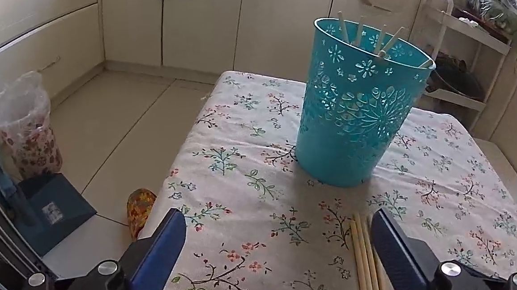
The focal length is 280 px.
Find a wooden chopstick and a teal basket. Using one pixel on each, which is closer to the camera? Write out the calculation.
Wooden chopstick: pixel (364, 285), depth ~ 20.6 cm
Teal basket: pixel (359, 97), depth ~ 23.1 cm
Comparison: 20.6 < 23.1
Answer: wooden chopstick
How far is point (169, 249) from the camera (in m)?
0.09
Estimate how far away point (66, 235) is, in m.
0.57
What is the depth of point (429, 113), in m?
0.51
